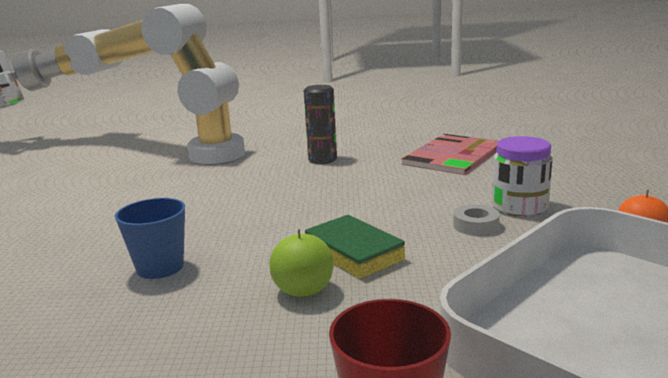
Checking: how far is the jar at (522, 176) from my camera right now? Give it in mm.
785 millimeters.

Pixel (119, 253) or the book at (451, 153), farther from camera?
The book at (451, 153).

Work out how far the cup at (156, 239) is from the camera's viewpoint. Give it in mm.
675 millimeters.

From the camera's point of view, is pixel (642, 268) or pixel (291, 226) farther away?
Pixel (291, 226).

